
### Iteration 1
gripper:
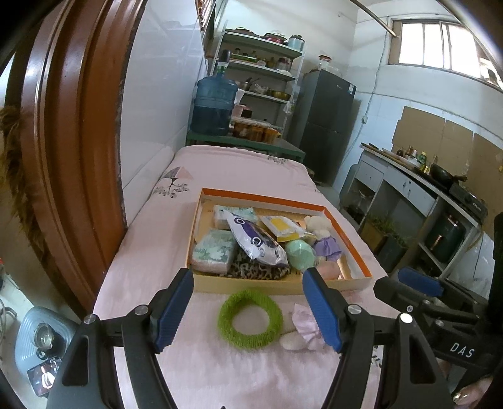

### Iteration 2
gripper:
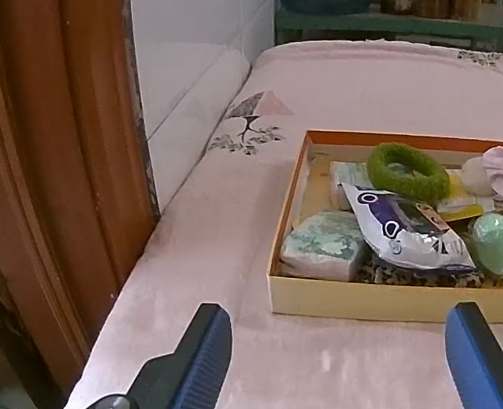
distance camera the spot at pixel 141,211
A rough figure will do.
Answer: 41 cm.
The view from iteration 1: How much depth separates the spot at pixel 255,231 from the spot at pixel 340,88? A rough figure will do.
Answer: 146 cm.
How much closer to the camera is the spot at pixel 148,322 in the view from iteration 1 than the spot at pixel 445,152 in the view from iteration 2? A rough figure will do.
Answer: 40 cm.
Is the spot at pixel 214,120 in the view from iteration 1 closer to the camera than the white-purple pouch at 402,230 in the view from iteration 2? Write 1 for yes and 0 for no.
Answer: 0
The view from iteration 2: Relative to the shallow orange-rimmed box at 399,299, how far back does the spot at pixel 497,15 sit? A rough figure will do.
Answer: 99 cm.
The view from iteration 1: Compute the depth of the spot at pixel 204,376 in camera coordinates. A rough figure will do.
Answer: 14 cm.
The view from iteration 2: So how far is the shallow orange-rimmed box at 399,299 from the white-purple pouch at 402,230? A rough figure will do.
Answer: 5 cm.
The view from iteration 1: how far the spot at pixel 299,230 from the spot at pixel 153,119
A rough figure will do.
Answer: 39 cm.
